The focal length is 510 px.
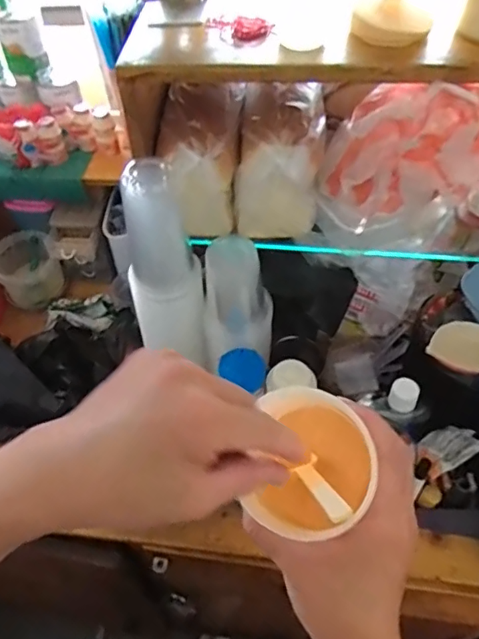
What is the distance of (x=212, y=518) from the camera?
0.69 metres

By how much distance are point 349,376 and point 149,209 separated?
37.0cm

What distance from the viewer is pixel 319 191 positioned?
61.9 cm

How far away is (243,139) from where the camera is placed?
0.56 metres

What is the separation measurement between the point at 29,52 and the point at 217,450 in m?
0.75

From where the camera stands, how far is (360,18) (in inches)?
18.89

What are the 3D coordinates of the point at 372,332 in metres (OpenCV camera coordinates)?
(0.193, 0.016, 0.772)

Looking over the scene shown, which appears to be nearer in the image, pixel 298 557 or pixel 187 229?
pixel 298 557

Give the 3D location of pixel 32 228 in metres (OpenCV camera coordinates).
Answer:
(-0.370, -0.164, 0.876)

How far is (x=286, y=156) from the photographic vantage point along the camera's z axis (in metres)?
0.56

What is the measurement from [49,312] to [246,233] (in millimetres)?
418

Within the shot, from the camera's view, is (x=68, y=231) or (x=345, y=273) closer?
(x=345, y=273)

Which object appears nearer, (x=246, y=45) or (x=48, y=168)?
(x=246, y=45)

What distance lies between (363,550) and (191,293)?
0.38 m

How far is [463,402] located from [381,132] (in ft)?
1.12

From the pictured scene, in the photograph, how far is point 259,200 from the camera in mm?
603

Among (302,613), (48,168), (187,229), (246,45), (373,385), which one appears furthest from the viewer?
(48,168)

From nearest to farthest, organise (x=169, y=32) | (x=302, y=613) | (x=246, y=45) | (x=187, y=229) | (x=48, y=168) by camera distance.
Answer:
(x=302, y=613) < (x=246, y=45) < (x=169, y=32) < (x=187, y=229) < (x=48, y=168)

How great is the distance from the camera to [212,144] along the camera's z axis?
0.56 m

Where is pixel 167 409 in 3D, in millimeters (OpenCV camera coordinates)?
(-35, 42, 244)

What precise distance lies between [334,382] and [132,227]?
0.37 m

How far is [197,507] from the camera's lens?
0.27 m

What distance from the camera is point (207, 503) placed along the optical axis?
0.887 feet
